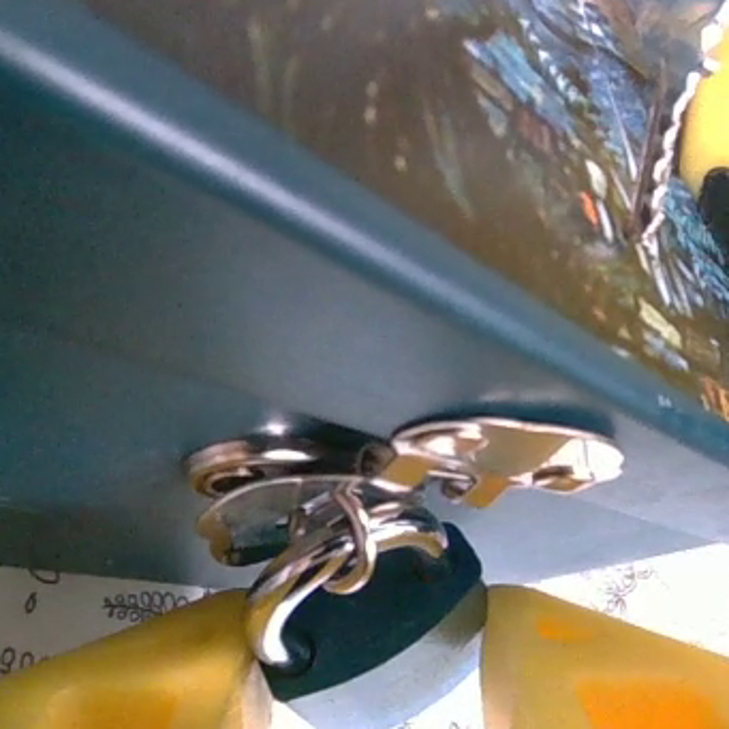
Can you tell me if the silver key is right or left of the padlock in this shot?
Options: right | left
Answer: right
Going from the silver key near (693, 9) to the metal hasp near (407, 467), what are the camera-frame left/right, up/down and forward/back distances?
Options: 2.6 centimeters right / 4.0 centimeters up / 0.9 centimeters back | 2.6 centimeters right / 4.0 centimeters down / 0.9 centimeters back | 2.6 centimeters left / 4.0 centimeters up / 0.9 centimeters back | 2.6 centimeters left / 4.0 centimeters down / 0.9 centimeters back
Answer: 2.6 centimeters left / 4.0 centimeters down / 0.9 centimeters back
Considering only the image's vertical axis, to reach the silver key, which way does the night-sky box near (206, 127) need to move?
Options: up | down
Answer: up
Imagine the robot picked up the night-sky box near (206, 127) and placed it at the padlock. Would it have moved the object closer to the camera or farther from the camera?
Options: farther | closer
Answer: farther
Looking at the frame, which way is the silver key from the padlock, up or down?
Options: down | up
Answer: up
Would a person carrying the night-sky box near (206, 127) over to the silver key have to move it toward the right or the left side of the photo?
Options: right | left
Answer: right
